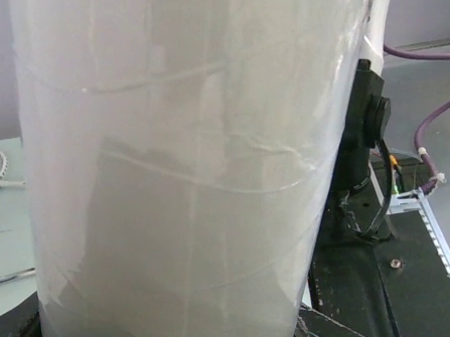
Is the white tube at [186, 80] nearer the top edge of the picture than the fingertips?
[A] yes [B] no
A

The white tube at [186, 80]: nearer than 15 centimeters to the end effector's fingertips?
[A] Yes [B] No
A

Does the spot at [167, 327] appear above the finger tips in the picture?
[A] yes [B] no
B

